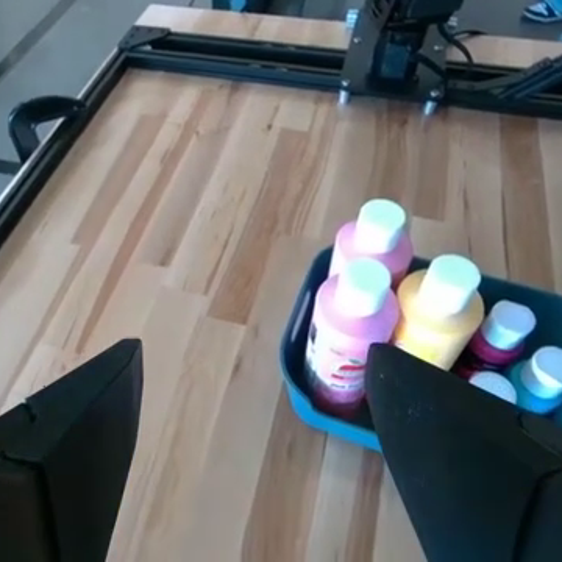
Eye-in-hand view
**How far should you strafe to line up with the yellow bottle @ (439, 313), in centimetres?**
11.6 centimetres to the right

**How far forward until the jaws are level with the yellow bottle @ (439, 313), in centimetres?**
16.0 centimetres

